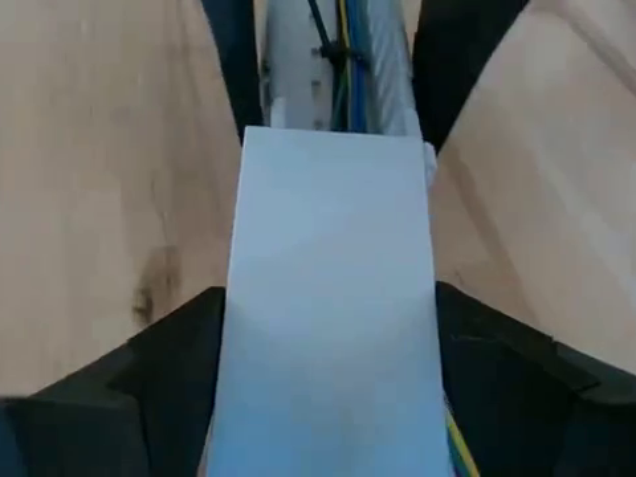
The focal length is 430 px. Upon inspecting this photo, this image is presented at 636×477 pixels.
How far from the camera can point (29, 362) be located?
0.390 feet

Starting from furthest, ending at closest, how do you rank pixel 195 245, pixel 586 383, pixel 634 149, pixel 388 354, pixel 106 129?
pixel 634 149 > pixel 106 129 > pixel 195 245 > pixel 388 354 > pixel 586 383

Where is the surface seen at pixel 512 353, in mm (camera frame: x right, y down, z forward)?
(33, 20, 76)

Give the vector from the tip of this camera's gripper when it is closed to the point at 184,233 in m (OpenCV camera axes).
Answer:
(-0.050, -0.021, 0.037)

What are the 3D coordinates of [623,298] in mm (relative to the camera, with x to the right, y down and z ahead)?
(105, 21, 154)

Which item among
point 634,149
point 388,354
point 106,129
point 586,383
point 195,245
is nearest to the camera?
point 586,383

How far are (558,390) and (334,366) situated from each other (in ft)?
0.127

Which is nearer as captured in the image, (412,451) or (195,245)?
(412,451)

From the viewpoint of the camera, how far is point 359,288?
0.093 meters

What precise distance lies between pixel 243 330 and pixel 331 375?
0.020 metres

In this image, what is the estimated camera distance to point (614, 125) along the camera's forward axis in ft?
0.657

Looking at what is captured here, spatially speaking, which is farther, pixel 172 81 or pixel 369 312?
pixel 172 81

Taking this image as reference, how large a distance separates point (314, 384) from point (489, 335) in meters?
0.035

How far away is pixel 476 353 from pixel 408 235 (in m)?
0.029

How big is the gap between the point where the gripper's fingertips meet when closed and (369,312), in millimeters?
20

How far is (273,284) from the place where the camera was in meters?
0.092

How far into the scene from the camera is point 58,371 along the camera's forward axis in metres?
0.118

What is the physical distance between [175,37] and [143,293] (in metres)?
0.134

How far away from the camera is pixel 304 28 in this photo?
0.126 metres

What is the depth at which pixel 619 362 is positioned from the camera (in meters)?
0.141

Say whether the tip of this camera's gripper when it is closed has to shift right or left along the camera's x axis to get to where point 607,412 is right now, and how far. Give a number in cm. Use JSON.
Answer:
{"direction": "right", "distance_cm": 3.3}

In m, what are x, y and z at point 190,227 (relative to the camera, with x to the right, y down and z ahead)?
(-0.045, -0.004, 0.148)

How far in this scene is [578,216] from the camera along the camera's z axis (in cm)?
17.1

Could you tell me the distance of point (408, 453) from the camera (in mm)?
83

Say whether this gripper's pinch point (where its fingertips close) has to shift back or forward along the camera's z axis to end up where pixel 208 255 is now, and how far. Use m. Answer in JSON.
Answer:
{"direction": "forward", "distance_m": 0.034}

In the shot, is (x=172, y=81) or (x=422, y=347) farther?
(x=172, y=81)
